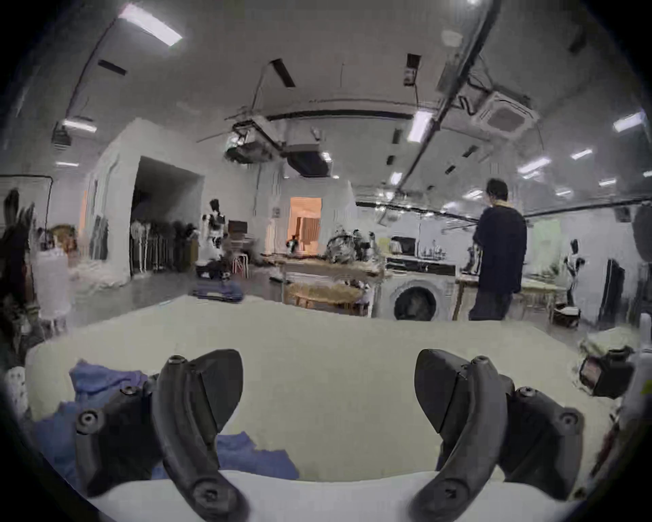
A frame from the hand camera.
Verify: pixel x=343, y=392 has smaller depth from the camera than pixel x=444, y=176. (Y/N) Y.
Determine whether pixel x=302, y=227 is located at a distance greater than 4.5 metres from the camera. (Y/N) Y.
Compare the depth of pixel x=230, y=196 and pixel x=187, y=150. Which is farther? The more distant is pixel x=230, y=196.
What's the z-distance of pixel x=408, y=340 from the camera (metres)? The depth is 0.68 metres.
Need depth of pixel x=324, y=212 from the camera. (Unit: metres) Around 6.38 metres.
distance pixel x=408, y=340 and pixel x=302, y=227
(Unit: metres) Estimated: 6.27 metres.
